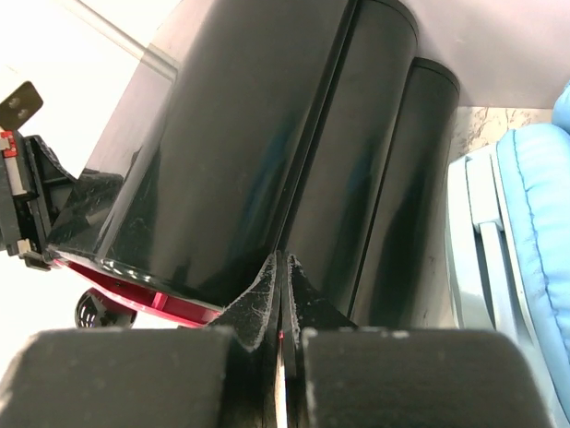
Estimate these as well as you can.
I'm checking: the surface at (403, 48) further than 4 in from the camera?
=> yep
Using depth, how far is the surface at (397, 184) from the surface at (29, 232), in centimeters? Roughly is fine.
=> approximately 26 cm
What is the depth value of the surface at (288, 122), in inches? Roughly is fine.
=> approximately 6 in
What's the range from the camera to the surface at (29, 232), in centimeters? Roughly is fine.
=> approximately 26 cm
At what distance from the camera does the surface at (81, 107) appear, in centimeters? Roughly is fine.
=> approximately 58 cm
